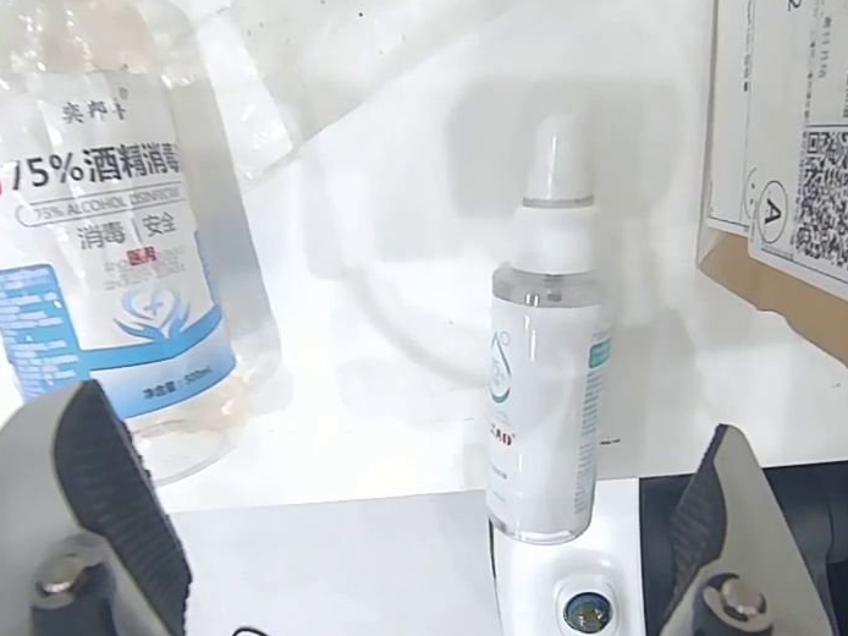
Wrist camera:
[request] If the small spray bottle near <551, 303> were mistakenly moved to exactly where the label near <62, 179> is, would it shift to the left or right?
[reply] left
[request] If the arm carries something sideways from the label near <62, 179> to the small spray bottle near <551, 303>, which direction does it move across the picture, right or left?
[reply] right
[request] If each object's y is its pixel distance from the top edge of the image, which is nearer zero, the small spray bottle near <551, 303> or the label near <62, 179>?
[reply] the label
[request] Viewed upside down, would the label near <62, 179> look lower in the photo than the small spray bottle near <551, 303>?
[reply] yes
